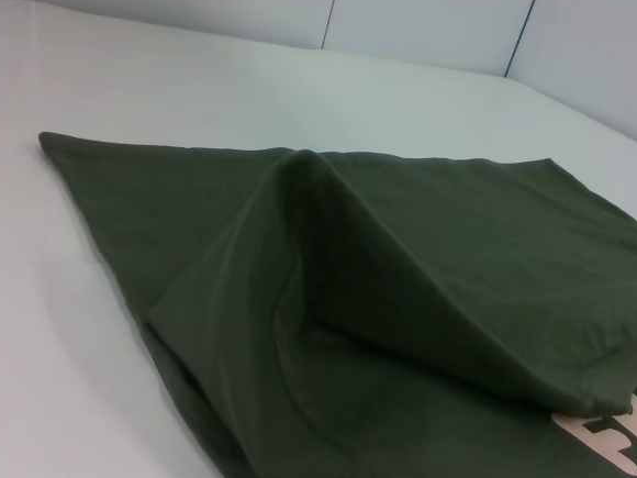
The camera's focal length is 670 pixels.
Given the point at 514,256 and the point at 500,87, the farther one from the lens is the point at 500,87.
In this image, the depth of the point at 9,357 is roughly 27.5 centimeters.
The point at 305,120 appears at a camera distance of 66.8 centimeters.
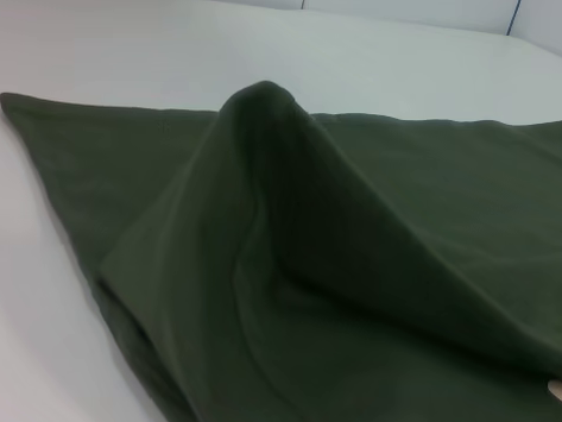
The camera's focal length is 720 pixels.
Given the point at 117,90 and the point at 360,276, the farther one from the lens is the point at 117,90.
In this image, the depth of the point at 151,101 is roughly 54.2 centimeters.
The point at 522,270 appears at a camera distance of 40.0 centimeters.
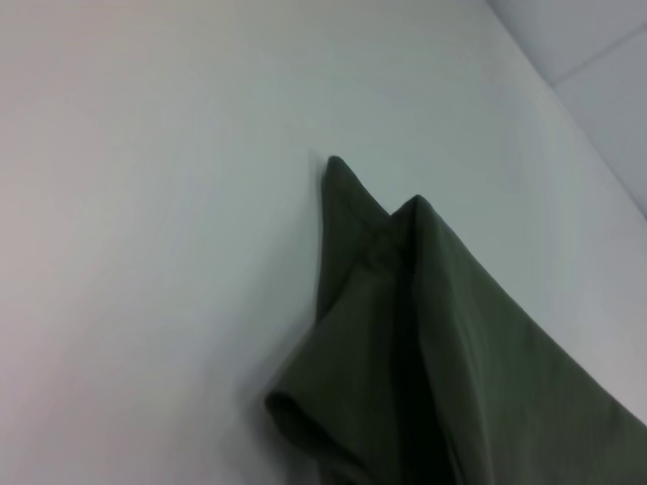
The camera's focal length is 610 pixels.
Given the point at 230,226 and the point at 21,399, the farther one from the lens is the point at 230,226.
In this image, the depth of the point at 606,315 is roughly 63.1 centimeters.
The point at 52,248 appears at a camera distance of 18.4 centimeters.
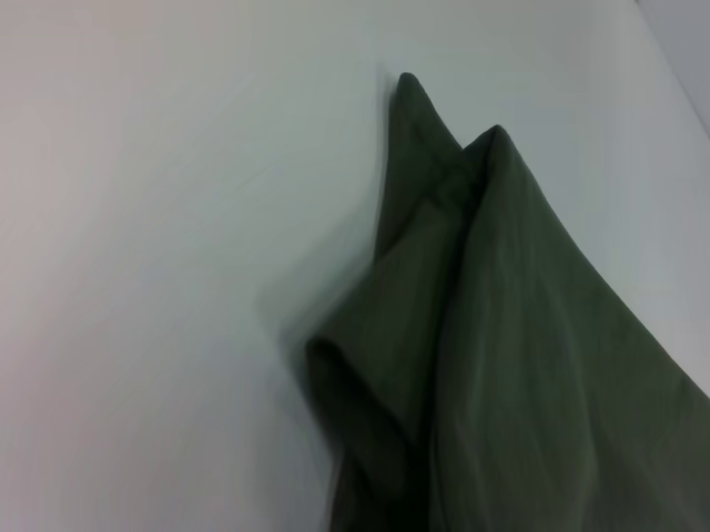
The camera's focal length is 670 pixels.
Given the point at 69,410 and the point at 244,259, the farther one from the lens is the point at 244,259.
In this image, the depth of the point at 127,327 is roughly 16.2 centimeters.
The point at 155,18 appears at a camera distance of 20.3 centimeters.
